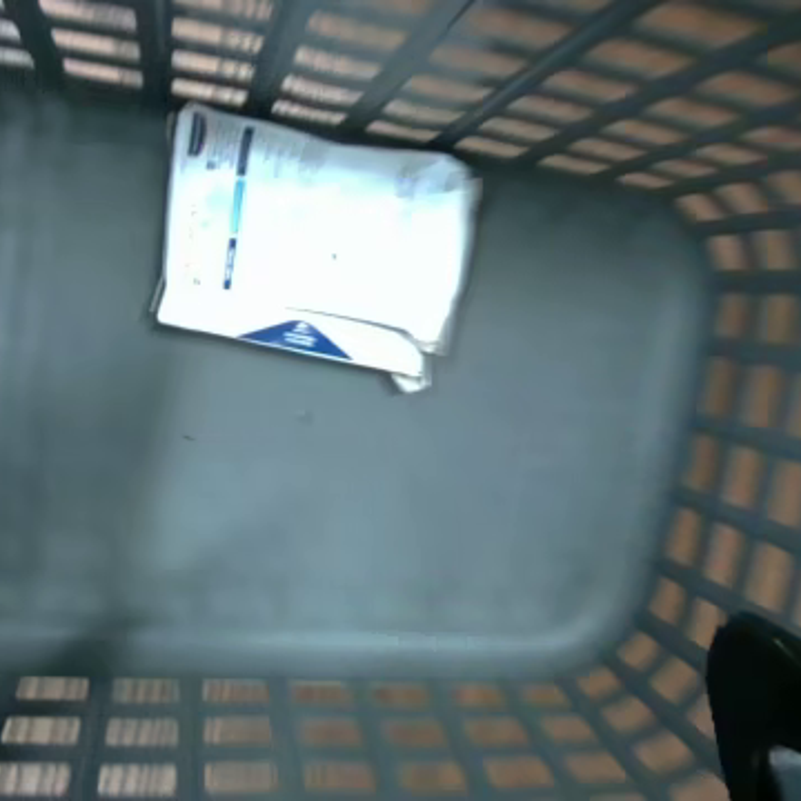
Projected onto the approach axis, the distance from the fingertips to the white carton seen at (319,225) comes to 20.3cm.
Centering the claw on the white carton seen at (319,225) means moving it 0.8cm left and 1.2cm up.
